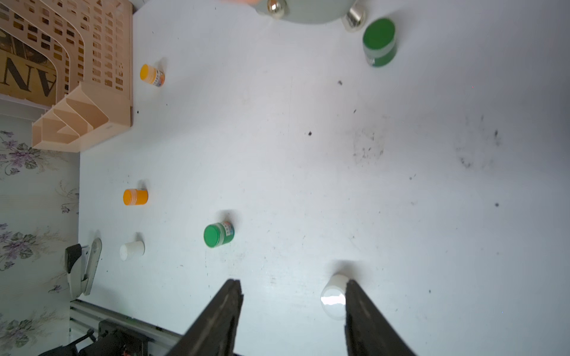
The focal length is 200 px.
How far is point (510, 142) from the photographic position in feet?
0.594

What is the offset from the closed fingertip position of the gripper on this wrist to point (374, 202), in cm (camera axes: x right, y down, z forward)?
(10.0, -2.3, 13.5)

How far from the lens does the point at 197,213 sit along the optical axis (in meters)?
0.366

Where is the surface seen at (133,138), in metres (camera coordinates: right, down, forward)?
(-0.377, -0.088, 0.487)

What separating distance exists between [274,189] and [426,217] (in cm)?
18.5

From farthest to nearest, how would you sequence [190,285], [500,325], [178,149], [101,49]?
[101,49]
[178,149]
[190,285]
[500,325]

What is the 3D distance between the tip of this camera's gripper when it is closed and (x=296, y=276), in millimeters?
190

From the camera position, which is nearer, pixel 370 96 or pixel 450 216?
pixel 450 216

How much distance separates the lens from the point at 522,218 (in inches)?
6.89

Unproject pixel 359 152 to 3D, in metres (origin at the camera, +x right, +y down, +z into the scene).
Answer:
(0.087, -0.026, 0.240)

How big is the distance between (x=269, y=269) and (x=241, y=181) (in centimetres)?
13.2

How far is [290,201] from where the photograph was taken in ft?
0.918

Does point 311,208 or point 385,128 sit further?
point 311,208

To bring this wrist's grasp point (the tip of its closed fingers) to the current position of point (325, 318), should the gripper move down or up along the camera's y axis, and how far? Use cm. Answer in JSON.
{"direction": "down", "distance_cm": 11.5}

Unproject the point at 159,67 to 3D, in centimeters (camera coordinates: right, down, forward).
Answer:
(-28.9, -23.0, 45.0)

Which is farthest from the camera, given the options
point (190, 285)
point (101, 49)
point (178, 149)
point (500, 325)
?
point (101, 49)

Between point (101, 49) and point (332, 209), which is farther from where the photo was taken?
point (101, 49)

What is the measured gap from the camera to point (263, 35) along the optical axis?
0.317 metres

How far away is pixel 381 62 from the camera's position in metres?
0.229

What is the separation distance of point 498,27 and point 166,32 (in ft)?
1.842

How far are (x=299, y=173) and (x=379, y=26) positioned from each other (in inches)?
6.97

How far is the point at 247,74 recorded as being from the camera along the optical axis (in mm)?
328

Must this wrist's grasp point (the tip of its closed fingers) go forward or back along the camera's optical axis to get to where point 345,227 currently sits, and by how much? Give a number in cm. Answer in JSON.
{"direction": "forward", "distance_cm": 14.8}

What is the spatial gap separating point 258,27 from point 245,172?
8.70 inches

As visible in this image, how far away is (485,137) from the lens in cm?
18.9

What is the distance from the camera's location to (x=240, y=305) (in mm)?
102

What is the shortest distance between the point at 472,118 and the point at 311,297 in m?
0.256
